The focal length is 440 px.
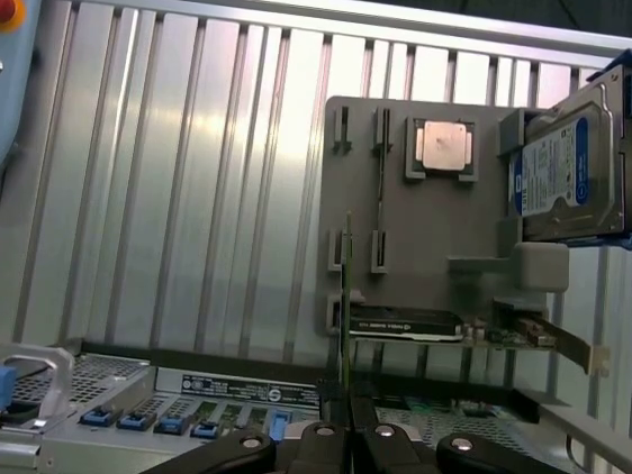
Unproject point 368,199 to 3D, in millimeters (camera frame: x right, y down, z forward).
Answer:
(46, -33, 392)

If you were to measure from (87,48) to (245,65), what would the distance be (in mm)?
148

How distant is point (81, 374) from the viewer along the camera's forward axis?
326 mm

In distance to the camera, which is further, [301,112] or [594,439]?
[301,112]

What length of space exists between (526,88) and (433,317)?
0.798ft

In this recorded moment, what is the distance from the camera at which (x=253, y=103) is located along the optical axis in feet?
1.34

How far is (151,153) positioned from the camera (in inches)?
15.85

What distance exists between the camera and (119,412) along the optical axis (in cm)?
25.8

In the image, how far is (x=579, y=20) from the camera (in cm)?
129.5

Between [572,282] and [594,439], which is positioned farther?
[572,282]

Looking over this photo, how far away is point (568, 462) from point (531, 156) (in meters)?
0.22

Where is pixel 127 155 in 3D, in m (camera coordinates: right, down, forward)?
(-0.171, -0.074, 0.402)

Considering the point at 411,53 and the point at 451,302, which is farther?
the point at 411,53

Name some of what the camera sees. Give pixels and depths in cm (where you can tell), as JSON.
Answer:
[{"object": "expansion card", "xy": [414, 324], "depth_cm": 31.5}, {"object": "fixture tray", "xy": [436, 236], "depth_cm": 39.0}, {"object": "hard drive", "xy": [567, 173], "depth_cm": 29.8}, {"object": "processor chip", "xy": [441, 145], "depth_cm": 38.4}, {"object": "ram", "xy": [346, 291]}]

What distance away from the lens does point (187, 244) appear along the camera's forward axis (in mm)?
397

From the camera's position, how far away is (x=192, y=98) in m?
0.41

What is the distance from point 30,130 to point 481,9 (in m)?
1.30

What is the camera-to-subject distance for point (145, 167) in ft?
1.32
